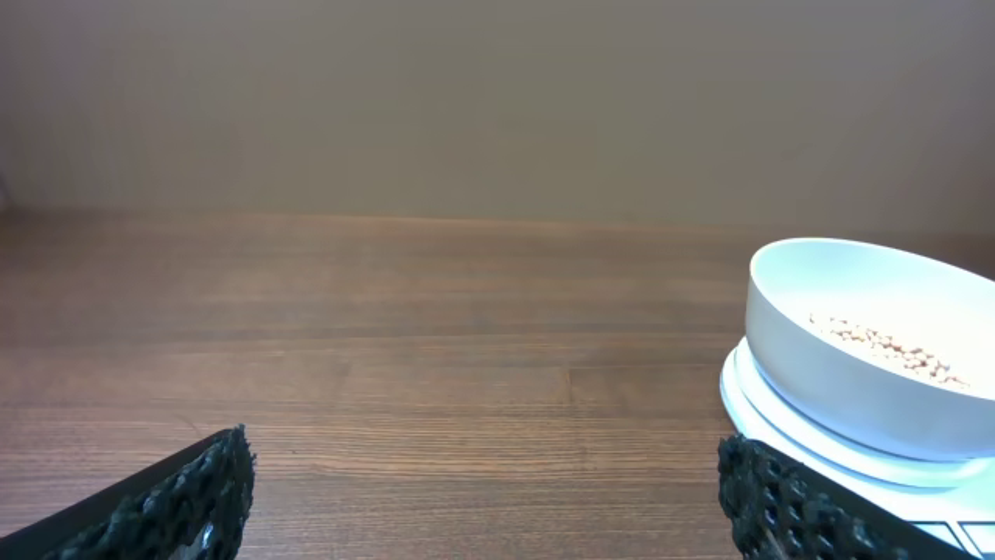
[INFO] lateral correction for the scale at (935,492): right
[INFO] Wrist image vertical direction from the gripper's centerline for the scale: down
[INFO] end effector tip to the bowl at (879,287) distance: 0.379 m
